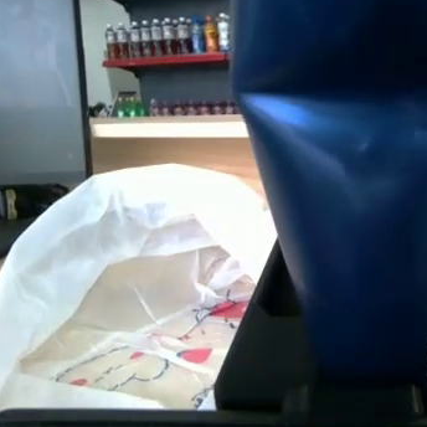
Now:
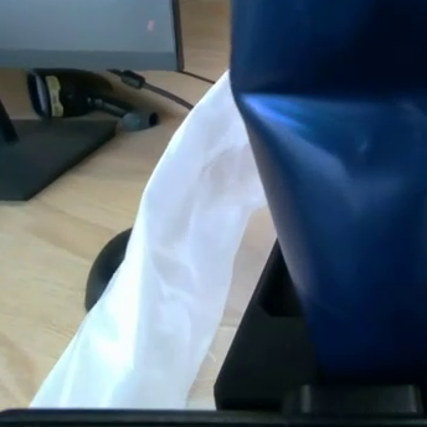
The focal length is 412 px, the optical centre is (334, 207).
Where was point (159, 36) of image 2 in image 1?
[75, 161]
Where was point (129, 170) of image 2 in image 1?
hidden
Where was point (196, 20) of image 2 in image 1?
[109, 148]
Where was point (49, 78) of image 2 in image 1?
[7, 191]
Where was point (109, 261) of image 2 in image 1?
hidden
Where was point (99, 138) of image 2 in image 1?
hidden
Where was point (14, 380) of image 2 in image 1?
out of view
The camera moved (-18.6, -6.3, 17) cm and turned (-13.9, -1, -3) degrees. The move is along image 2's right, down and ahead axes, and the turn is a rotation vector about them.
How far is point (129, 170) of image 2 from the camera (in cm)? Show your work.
In image 1: hidden, so can't triangulate
Depth by eye: about 42.7 cm
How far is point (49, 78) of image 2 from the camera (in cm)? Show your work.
In image 1: (7, 191)
Lens distortion: small
With the camera's turn undone = (7, 191) rotated by (13.9, 1, 3) degrees = (8, 71)
Shift in x = 8 - 49 = -41 px
Pixels from centre = 8 - 334 = -326 px
Depth = (focal length * move right - pixels from centre * move ahead) / shift = (412 * (-18.6) - (-326) * 17) / (-41) = (-7663.2 - (-5542)) / (-41) = -2121.2 / (-41) = 51.7 cm
